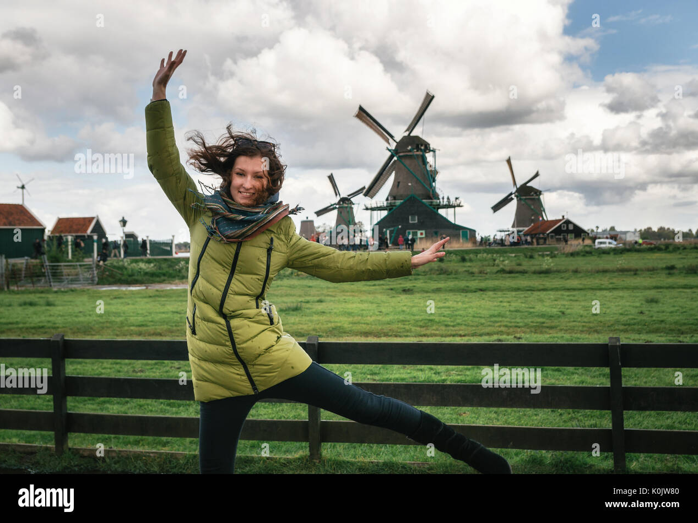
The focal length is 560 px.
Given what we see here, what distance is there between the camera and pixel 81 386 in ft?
16.2

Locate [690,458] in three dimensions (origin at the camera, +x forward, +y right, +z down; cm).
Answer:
(499, 304, 175)

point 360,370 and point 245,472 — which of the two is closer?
point 245,472

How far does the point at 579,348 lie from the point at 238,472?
2829 millimetres

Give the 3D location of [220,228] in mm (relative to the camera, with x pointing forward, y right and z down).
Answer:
(2830, -648, -168)

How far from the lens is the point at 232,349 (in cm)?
281

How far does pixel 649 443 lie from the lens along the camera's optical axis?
4.22 m

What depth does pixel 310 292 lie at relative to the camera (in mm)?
21968

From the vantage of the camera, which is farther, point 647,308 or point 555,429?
point 647,308

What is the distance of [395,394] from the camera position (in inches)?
179

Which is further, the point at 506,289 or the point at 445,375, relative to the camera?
the point at 506,289

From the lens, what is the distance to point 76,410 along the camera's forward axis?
25.2 ft

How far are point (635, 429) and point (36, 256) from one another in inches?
1714

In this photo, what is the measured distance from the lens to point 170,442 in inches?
232

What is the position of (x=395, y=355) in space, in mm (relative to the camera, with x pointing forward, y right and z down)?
(4403, 368, 742)

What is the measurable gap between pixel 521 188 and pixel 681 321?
5788cm

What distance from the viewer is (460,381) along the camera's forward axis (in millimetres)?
8141

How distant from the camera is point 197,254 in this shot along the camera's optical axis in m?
2.90

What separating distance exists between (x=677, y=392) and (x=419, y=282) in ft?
64.0

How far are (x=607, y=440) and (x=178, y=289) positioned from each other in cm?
2254
